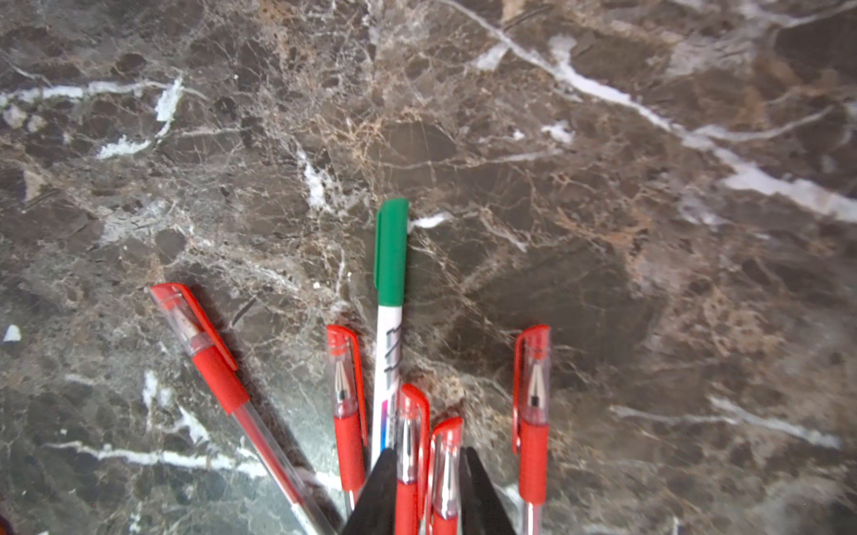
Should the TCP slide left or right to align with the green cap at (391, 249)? left
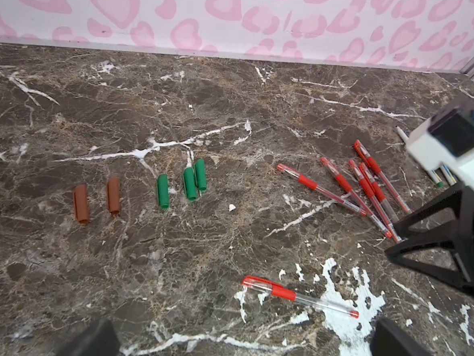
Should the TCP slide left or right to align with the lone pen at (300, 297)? right
